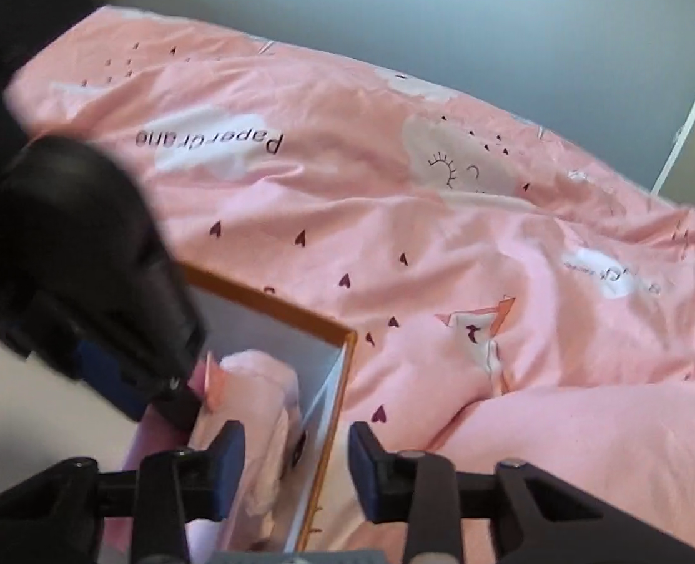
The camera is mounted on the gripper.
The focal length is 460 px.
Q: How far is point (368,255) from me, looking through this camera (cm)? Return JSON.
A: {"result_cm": 23.6}
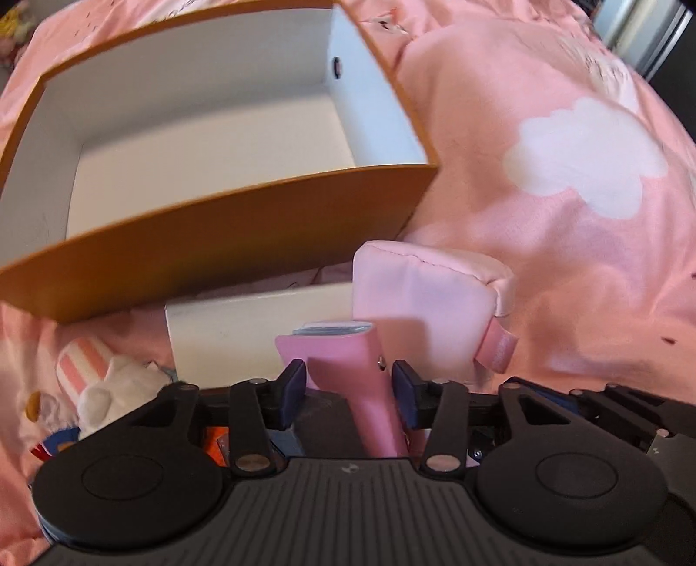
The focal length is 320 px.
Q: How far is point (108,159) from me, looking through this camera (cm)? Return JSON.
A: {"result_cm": 23.2}
